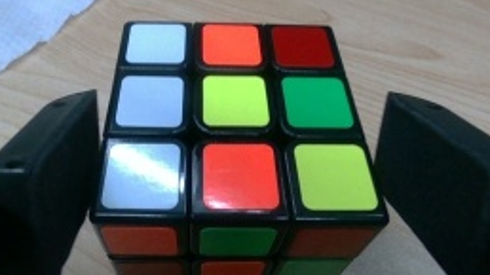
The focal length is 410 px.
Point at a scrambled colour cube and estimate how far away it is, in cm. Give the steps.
Pixel: (232, 177)
Edges: (103, 163), (369, 163)
Size in the image = 369 - 103 = 266 px
Physical size ≈ 4.9 cm
Distance from the camera = focal length × physical size / size in the image = 410 × 4.9 / 266 = 7.6 cm
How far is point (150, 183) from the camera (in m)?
0.072
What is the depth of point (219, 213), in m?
0.069
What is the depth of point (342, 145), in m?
0.078
